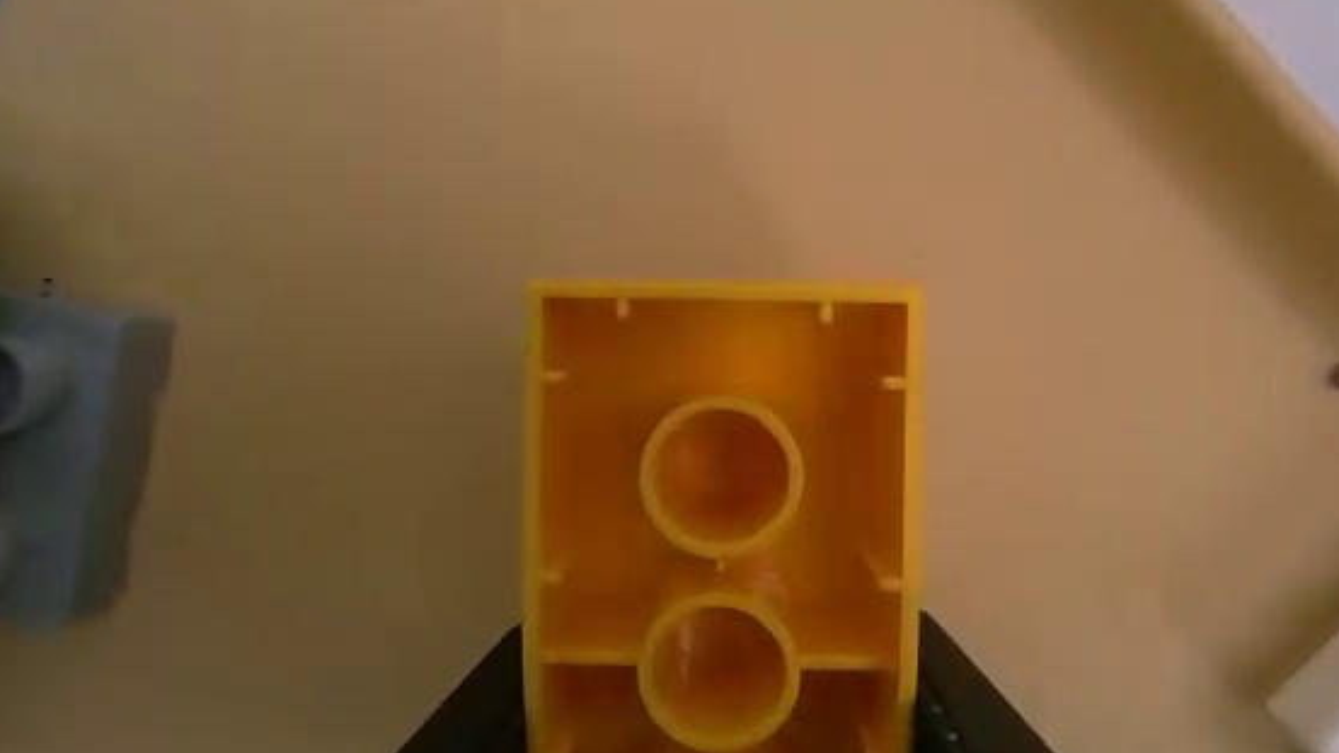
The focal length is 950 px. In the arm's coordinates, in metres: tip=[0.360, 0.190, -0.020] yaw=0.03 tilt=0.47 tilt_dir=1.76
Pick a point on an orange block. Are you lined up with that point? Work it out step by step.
Orange block: at (725, 524)
Going straight down, the gripper lands at: (720, 669)
Error right in the image ≈ 0.003 m
Error up in the image ≈ 0.017 m
Image right, in the arm's axes = (cos(yaw), sin(yaw)) = (cos(0.03), sin(0.03)) = (1.000, 0.030)
Image up, in the arm's axes = (-sin(yaw), cos(yaw)) = (-0.030, 1.000)
Move = error right · image right + error up · image up = 0.003 · (1.000, 0.030) + 0.017 · (-0.030, 1.000) = (0.002, 0.017) m
Goal = tip + move = (0.360, 0.190) + (0.002, 0.017) = (0.362, 0.207) m
Distance to move = √(0.002² + 0.017²) = 0.017 m
Lined up (within 0.02 m)? 0.017 < 0.02, so yes
